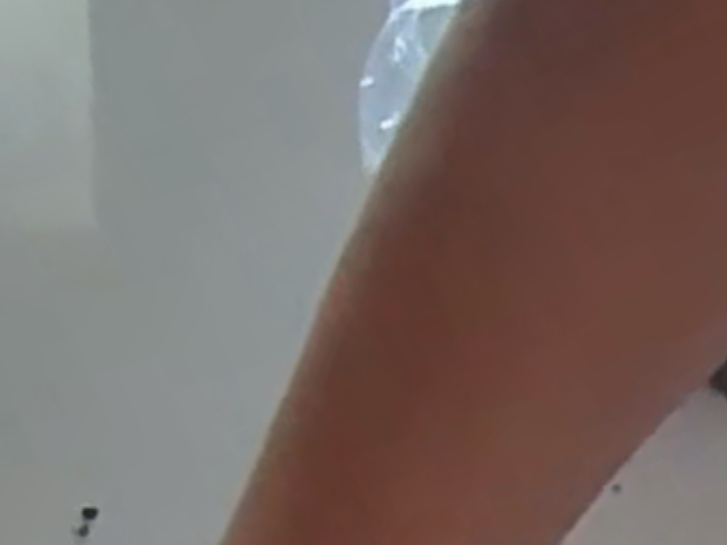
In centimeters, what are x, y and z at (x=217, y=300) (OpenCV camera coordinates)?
(-8.6, 1.6, 83.3)

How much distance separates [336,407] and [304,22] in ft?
1.933

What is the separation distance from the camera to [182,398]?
1.678 feet

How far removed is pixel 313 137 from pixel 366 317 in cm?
59.2

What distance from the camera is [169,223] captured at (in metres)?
0.810

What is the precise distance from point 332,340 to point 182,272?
56.7cm

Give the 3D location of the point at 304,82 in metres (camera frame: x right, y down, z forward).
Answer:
(-0.034, -0.109, 0.835)

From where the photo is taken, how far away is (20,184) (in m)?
0.748

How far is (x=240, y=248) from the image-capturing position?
828 mm

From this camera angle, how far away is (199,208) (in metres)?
0.814

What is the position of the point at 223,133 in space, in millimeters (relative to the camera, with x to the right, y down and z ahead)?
(-79, -78, 815)

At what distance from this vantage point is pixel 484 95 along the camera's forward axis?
0.256 metres

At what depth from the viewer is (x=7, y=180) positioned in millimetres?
743

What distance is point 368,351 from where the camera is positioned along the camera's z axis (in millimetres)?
261

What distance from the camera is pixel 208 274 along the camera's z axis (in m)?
0.825
